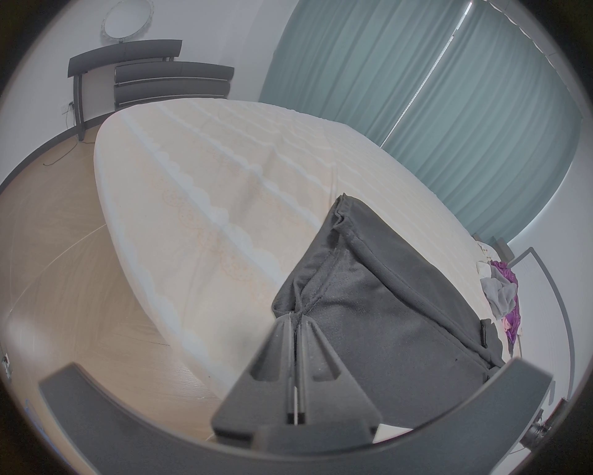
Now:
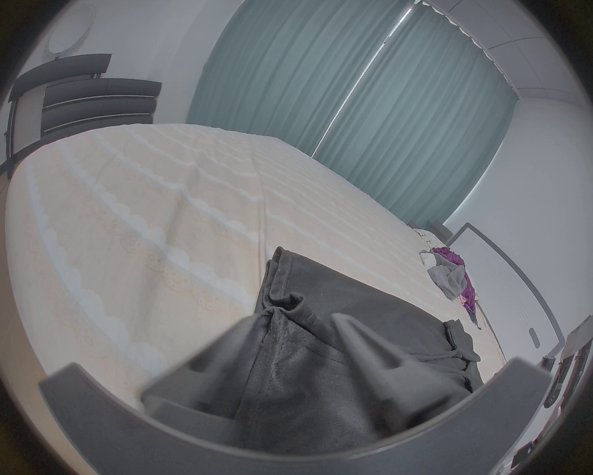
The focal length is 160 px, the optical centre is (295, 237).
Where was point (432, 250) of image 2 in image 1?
[489, 262]
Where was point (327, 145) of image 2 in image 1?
[397, 138]
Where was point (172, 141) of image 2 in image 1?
[257, 114]
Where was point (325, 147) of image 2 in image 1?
[394, 139]
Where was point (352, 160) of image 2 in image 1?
[422, 156]
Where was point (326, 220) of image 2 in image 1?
[388, 198]
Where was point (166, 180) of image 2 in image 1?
[258, 139]
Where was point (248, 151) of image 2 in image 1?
[321, 131]
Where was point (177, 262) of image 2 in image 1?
[270, 187]
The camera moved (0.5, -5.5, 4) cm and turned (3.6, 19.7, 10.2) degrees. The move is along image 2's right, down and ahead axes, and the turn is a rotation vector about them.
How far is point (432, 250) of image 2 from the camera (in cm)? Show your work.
In image 1: (489, 262)
Lens distortion: too large to triangulate
Depth ≈ 63.1 cm
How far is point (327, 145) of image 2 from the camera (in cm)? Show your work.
In image 1: (397, 138)
Lens distortion: too large to triangulate
Depth ≈ 140.1 cm
